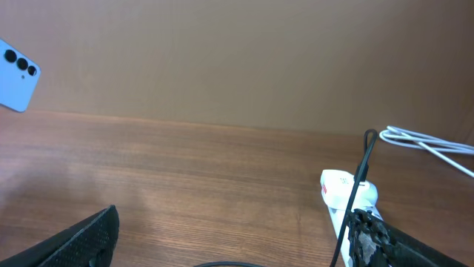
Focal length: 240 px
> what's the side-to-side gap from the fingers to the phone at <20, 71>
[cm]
left 26.6
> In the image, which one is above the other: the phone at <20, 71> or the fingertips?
the phone at <20, 71>
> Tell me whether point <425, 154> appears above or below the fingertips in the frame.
above
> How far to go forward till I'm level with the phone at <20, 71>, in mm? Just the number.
225
